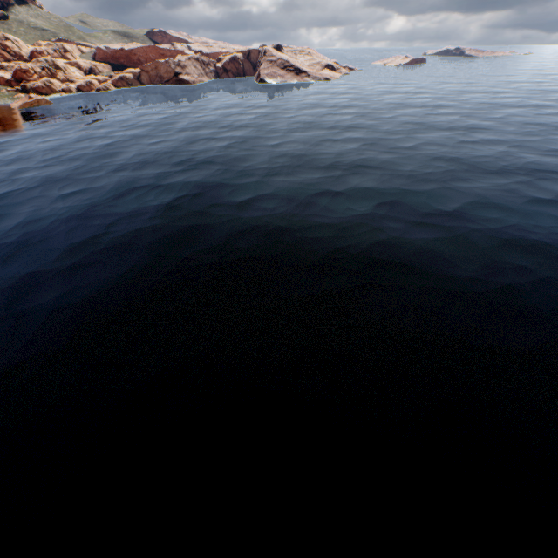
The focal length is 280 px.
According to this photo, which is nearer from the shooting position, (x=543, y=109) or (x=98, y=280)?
(x=98, y=280)

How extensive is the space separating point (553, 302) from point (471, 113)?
187ft

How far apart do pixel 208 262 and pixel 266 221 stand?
720 cm

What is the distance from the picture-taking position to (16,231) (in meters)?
24.8

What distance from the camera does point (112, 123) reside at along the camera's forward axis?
57.6 meters

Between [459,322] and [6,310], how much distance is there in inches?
1069

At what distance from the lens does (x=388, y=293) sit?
1766 cm

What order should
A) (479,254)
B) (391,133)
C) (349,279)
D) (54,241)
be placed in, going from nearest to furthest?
(349,279), (479,254), (54,241), (391,133)

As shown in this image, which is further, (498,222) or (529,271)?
(498,222)

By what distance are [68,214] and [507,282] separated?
36896 millimetres

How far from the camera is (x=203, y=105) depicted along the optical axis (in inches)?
2776

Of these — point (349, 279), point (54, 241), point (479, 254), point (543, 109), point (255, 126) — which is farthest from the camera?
point (543, 109)

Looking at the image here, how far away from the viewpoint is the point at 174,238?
23203mm

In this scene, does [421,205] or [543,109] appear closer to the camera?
[421,205]

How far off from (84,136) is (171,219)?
131 feet

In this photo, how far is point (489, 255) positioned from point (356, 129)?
37568mm

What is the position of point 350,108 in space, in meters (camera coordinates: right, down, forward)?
(16.30, -38.62, 63.22)

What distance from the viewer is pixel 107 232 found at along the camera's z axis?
79.3 ft

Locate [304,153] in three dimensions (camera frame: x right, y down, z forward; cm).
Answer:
(361, -1756, 3916)

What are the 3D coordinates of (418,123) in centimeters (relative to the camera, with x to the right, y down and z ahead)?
(2553, -2840, 5091)

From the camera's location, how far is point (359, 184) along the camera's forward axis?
3070 centimetres

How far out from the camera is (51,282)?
19.3 m

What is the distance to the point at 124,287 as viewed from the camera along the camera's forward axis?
1872 centimetres
